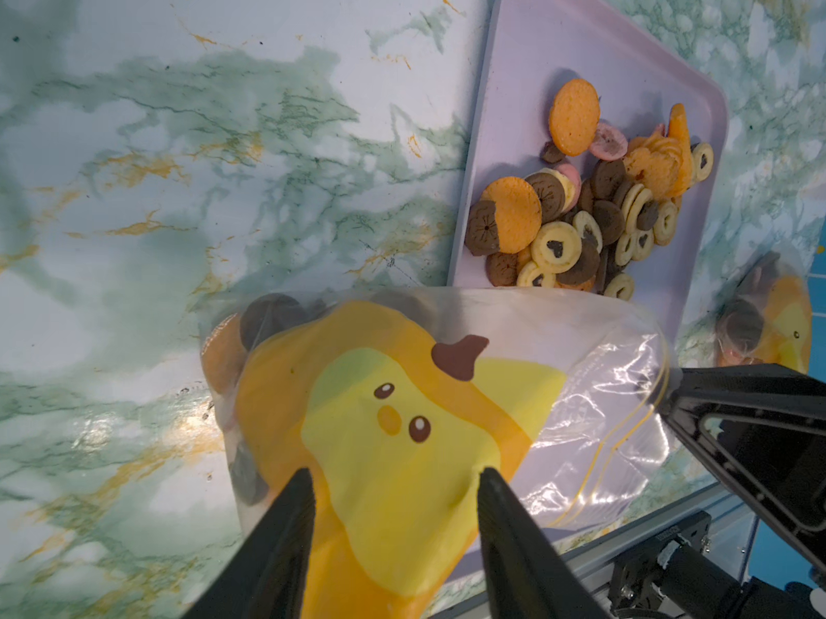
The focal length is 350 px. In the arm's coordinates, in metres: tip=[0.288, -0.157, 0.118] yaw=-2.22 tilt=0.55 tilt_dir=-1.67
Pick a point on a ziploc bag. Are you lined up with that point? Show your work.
Ziploc bag: pixel (395, 390)
Going straight down, the gripper lands at: (389, 487)
Gap right in the picture ≈ 0.011 m
Gap up in the picture ≈ 0.017 m
Picture right, in the arm's axes = (cos(yaw), sin(yaw)) = (cos(-2.22), sin(-2.22)) = (-0.605, -0.797)
Picture up, in the arm's axes = (-sin(yaw), cos(yaw)) = (0.797, -0.605)
Move = gap right · picture right + gap up · picture up = 0.011 · (-0.605, -0.797) + 0.017 · (0.797, -0.605) = (0.007, -0.019) m
Target = tip + move = (0.288, -0.157) + (0.007, -0.019) = (0.295, -0.176) m
Distance to move = √(0.007² + (-0.019)²) = 0.02025 m
Lined up (within 0.02 m)? 0.02025 ≥ 0.02, so no
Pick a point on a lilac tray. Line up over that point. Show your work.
Lilac tray: pixel (553, 42)
Going straight down, the gripper lands at: (389, 487)
Gap right in the picture ≈ 0.168 m
Gap up in the picture ≈ 0.172 m
Picture right, in the arm's axes = (cos(yaw), sin(yaw)) = (cos(-2.22), sin(-2.22)) = (-0.605, -0.797)
Picture up, in the arm's axes = (-sin(yaw), cos(yaw)) = (0.797, -0.605)
Move = gap right · picture right + gap up · picture up = 0.168 · (-0.605, -0.797) + 0.172 · (0.797, -0.605) = (0.035, -0.238) m
Target = tip + move = (0.288, -0.157) + (0.035, -0.238) = (0.323, -0.395) m
Distance to move = √(0.035² + (-0.238)²) = 0.241 m
Already lined up (within 0.02 m)? 0.241 ≥ 0.02, so no
